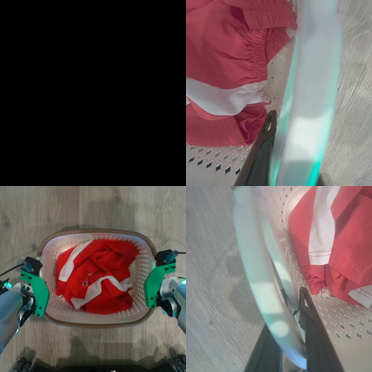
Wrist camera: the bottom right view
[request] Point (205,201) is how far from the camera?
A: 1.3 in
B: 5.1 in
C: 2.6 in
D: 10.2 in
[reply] D: 10.2 in
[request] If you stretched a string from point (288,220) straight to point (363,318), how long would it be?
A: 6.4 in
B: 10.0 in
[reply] A: 6.4 in
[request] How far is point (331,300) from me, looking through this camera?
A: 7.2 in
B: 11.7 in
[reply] A: 7.2 in
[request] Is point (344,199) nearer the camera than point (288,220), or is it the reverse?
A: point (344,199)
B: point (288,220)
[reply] A: point (344,199)
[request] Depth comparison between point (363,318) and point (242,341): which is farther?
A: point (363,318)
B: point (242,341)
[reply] B: point (242,341)
